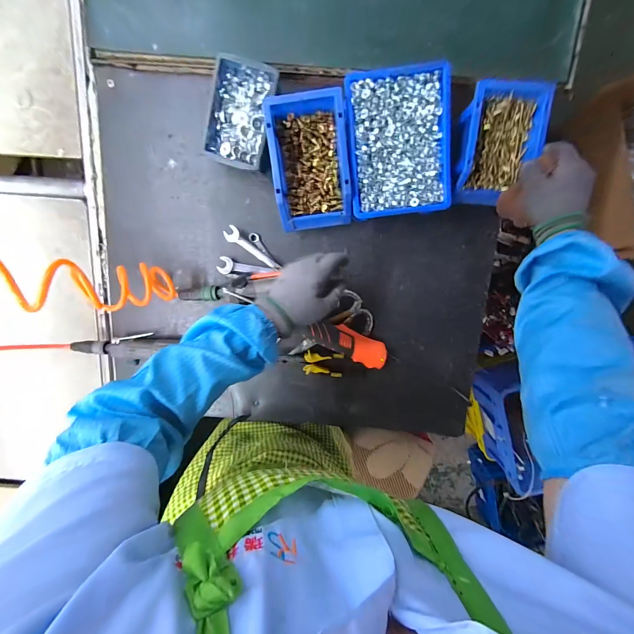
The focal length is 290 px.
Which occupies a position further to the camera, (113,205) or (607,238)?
(607,238)

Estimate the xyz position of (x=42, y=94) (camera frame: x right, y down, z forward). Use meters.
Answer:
(-0.467, -0.379, 0.487)

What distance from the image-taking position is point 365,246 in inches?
20.28

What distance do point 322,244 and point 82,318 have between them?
48.7cm

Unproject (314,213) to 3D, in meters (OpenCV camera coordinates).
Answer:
(-0.003, -0.173, 0.476)

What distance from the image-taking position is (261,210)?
0.510m

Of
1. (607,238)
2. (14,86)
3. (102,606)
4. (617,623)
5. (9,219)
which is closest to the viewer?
(102,606)

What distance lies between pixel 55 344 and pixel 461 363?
770 mm

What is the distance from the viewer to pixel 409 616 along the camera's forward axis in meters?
0.153

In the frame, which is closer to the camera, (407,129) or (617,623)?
(617,623)

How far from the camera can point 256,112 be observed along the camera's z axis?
439 millimetres

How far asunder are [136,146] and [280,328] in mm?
429

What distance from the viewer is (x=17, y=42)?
1.549 feet

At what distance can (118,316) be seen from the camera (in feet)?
1.839

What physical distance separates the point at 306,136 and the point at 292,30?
170mm

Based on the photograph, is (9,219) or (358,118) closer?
(358,118)

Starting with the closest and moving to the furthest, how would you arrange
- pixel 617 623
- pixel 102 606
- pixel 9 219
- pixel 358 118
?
pixel 102 606
pixel 617 623
pixel 358 118
pixel 9 219

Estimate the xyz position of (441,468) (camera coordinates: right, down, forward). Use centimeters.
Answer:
(65.7, 79.8, 150.8)

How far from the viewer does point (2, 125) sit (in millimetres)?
492

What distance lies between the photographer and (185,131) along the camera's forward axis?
48.4 centimetres

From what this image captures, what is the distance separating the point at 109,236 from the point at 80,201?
0.082m

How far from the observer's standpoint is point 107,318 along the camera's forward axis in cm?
56.4

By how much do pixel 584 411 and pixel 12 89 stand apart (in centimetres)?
92.1
